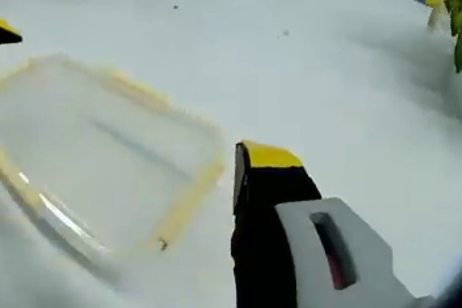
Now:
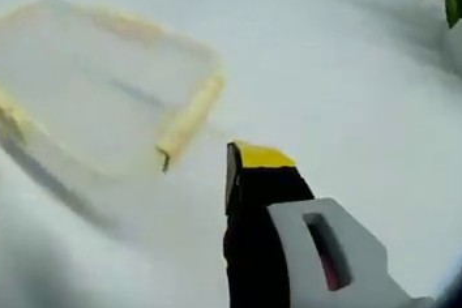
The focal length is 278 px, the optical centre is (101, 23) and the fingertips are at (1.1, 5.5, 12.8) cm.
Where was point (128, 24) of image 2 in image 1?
[136, 90]
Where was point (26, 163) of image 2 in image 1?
[36, 220]
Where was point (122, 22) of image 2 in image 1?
[129, 88]
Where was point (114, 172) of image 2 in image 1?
[118, 251]
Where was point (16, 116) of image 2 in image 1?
[28, 195]
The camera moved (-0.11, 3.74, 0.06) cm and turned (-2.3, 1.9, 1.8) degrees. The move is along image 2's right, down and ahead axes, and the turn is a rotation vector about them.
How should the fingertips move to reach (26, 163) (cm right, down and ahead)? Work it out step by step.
Same point in image 1: (36, 220)
Lens distortion: too large to triangulate
Estimated depth: about 17.6 cm
Right of the camera: about -5.3 cm
Down from the camera: about 10.1 cm
From the fingertips = (right, down, depth) - fingertips = (-5.3, 10.1, 17.6) - (1.1, 5.5, 12.8) = (-6.4, 4.6, 4.8) cm
Would the fingertips close on that exact spot? no
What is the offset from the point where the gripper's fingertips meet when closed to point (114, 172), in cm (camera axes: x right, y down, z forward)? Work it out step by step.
Same point in image 1: (118, 251)
Lens distortion: too large to triangulate
Estimated depth: about 16.5 cm
Right of the camera: about 0.9 cm
Down from the camera: about 9.9 cm
From the fingertips = (right, down, depth) - fingertips = (0.9, 9.9, 16.5) - (1.1, 5.5, 12.8) = (-0.2, 4.4, 3.7) cm
Would the fingertips close on that exact spot? no
